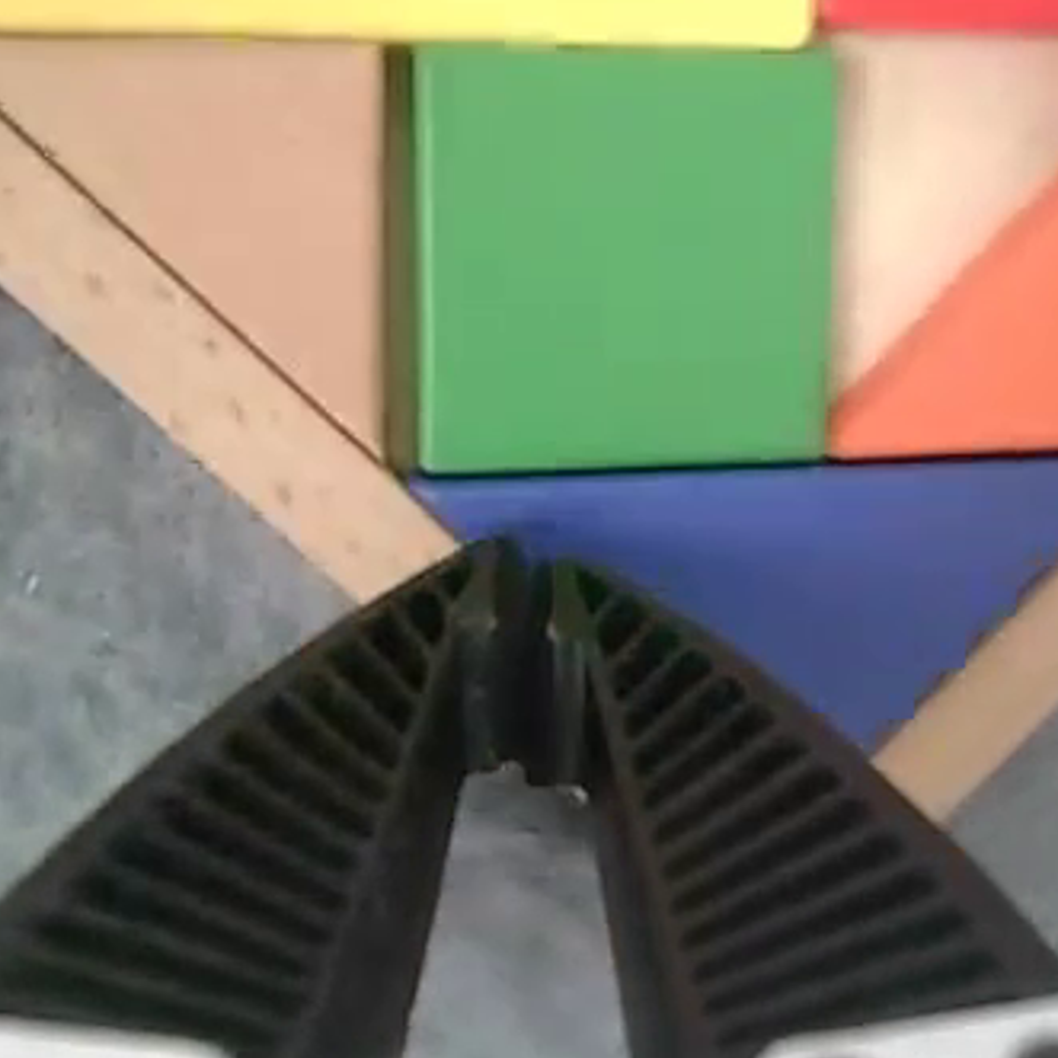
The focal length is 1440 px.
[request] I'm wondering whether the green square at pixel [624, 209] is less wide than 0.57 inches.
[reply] no
